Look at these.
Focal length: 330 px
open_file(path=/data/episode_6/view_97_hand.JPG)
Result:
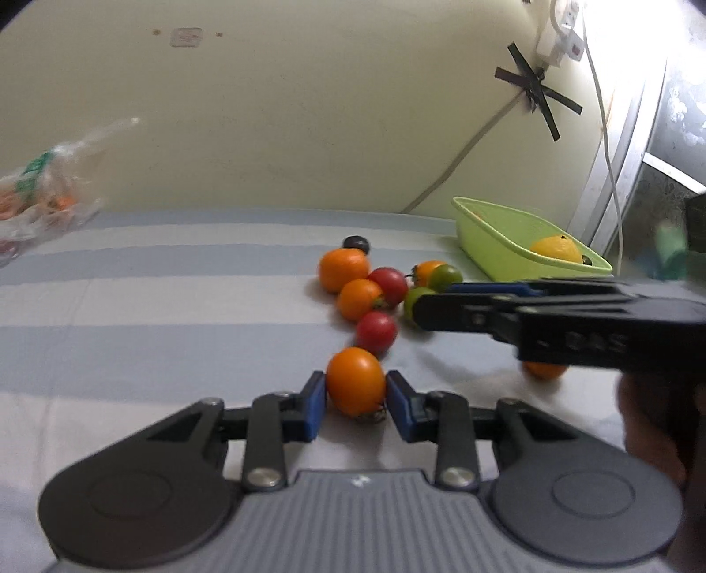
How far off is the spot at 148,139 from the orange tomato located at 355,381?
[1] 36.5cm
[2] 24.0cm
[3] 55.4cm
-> 1
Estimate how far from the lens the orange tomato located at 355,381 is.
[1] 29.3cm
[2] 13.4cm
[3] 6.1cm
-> 2
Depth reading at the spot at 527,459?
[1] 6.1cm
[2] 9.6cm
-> 1
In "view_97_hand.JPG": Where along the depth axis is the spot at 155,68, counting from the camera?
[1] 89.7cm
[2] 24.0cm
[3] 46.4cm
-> 2
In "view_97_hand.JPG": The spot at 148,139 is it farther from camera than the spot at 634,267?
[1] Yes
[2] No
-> 2
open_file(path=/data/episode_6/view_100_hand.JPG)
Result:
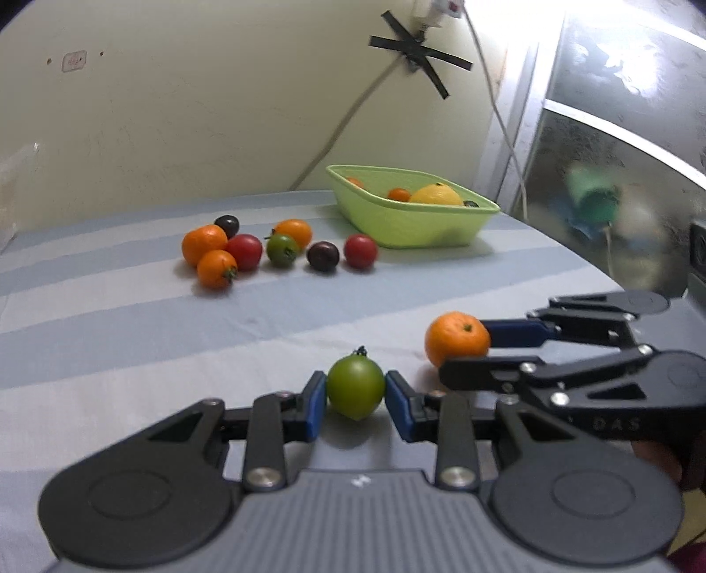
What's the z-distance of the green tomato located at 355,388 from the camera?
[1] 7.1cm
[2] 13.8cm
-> 2
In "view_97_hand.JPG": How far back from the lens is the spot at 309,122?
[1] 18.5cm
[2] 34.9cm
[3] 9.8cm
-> 2
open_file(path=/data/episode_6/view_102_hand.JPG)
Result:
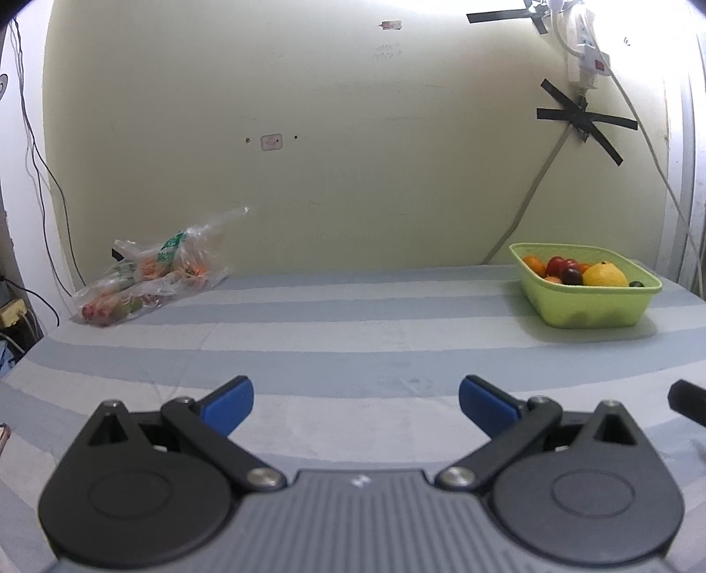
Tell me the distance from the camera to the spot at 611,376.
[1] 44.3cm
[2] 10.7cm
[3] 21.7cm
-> 3
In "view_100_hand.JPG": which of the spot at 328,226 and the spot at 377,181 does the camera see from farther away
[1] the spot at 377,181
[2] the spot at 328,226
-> 1
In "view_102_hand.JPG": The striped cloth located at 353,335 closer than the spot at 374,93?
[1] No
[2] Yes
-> 2
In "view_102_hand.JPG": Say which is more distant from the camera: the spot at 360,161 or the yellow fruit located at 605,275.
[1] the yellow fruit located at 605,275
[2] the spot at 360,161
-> 2
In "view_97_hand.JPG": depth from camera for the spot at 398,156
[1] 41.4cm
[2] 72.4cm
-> 1
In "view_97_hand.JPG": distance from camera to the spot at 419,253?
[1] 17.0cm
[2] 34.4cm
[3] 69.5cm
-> 2
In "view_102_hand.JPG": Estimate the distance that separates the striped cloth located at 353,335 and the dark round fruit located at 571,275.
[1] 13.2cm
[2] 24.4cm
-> 2
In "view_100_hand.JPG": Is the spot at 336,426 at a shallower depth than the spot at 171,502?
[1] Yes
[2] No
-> 2
